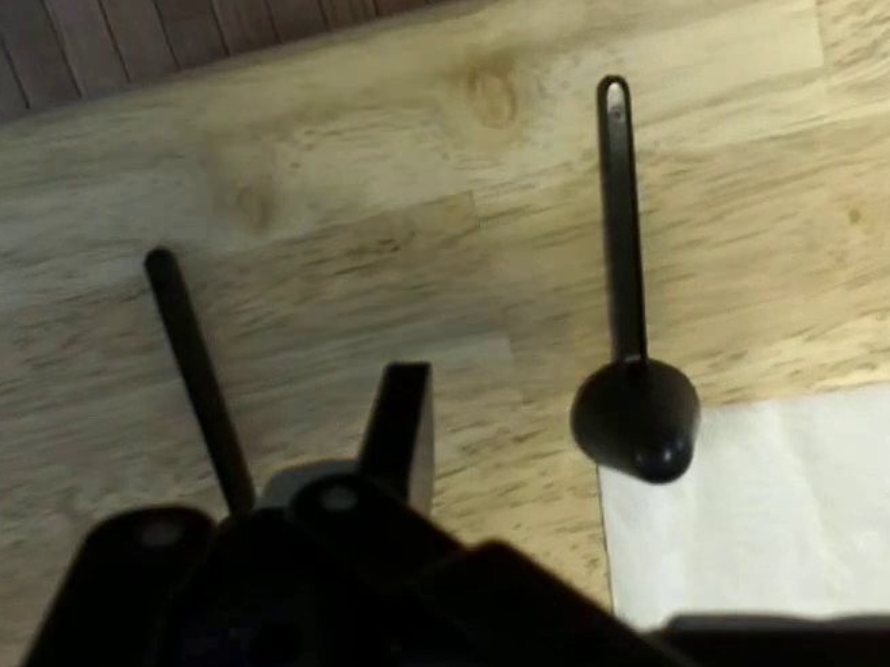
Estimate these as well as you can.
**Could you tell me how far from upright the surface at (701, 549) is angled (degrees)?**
90 deg

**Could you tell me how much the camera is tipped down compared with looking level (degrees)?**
71 deg

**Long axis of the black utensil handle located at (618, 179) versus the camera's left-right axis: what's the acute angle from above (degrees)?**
83 deg

